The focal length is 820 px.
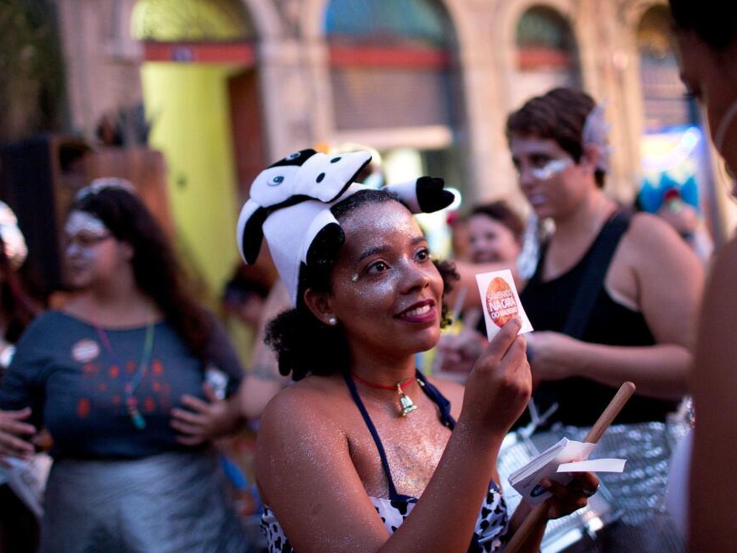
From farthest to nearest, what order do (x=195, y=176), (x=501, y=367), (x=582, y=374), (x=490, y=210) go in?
(x=195, y=176) > (x=490, y=210) > (x=582, y=374) > (x=501, y=367)

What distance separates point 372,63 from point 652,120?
5.17 meters

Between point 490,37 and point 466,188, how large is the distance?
2086 mm

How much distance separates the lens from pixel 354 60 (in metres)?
10.2

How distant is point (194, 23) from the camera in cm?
936

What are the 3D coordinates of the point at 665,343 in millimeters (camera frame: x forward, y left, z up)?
(2596, -955, -216)

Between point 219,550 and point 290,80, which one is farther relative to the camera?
point 290,80

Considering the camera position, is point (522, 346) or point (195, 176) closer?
point (522, 346)

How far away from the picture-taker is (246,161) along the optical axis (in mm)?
10031

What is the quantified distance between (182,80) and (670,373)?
9227mm

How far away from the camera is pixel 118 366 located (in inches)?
124

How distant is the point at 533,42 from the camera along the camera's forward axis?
11.9m

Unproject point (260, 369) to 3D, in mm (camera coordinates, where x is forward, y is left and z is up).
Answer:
(3321, 435, -376)

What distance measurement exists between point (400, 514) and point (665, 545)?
1.09 m

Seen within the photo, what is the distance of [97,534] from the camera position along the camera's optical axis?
9.75 feet

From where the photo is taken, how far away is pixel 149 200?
22.7ft

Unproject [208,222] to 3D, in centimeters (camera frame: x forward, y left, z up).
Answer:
(1040, 201, 68)

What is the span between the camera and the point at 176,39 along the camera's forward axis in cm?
920

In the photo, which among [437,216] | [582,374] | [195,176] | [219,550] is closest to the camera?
[582,374]

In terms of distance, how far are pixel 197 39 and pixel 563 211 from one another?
735cm

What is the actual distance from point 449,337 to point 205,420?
101 cm

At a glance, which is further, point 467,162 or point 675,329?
point 467,162

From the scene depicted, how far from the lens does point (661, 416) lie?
271cm
